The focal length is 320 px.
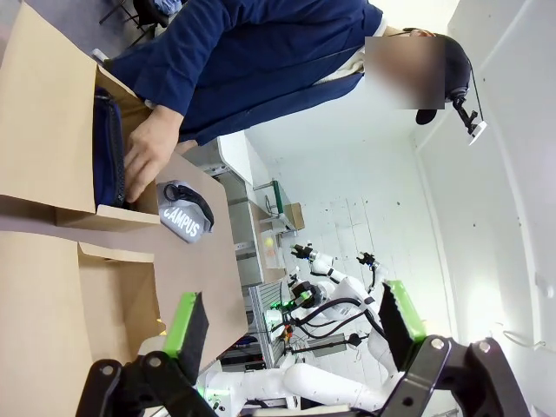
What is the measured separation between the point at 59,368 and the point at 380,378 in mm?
3436

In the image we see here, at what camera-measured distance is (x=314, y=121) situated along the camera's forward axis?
3.28 m

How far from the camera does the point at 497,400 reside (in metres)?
0.06

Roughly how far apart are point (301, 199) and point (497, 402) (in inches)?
141.22

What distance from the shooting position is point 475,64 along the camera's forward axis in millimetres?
1915

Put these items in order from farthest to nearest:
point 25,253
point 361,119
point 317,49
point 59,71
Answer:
point 361,119, point 317,49, point 59,71, point 25,253

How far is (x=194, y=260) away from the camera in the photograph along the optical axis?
0.83 m

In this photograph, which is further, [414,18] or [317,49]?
[414,18]

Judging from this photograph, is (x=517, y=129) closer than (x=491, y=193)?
Yes

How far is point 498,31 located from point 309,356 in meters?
2.98

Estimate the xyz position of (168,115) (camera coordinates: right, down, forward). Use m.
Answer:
(-0.183, -0.163, 0.485)

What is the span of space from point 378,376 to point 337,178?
230.4 centimetres

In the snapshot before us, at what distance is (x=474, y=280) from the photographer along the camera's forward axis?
2455mm

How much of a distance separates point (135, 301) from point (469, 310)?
3040mm

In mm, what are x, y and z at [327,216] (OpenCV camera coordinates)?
(560, 40, 3507)

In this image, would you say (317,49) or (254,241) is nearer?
(317,49)

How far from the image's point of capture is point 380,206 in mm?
3447

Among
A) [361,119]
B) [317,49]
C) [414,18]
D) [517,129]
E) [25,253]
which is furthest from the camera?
[361,119]

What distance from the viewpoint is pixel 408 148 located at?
363.8 centimetres

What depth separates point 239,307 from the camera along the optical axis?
43.30 inches

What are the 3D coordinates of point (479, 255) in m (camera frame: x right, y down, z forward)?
(1.768, 0.374, 2.351)

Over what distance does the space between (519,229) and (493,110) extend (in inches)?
34.76

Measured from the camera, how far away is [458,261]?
2792 millimetres
